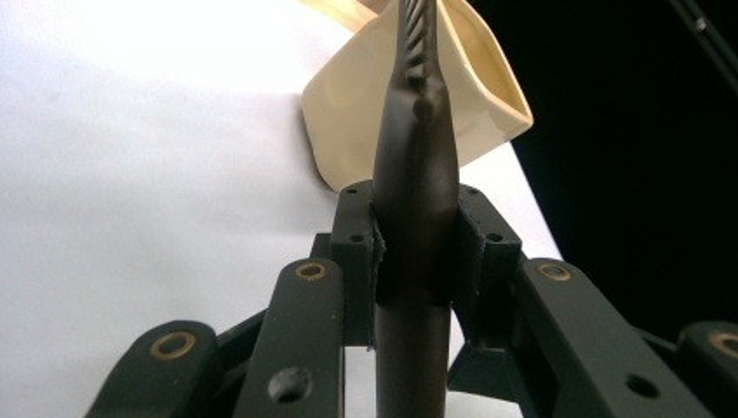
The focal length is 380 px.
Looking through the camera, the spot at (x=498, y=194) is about 45 centimetres away.
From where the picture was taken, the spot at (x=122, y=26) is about 18 centimetres away.
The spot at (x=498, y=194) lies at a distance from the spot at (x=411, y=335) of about 39 centimetres.
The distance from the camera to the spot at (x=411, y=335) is 8 centimetres.
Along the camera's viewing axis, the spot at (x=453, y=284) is 9 centimetres out.
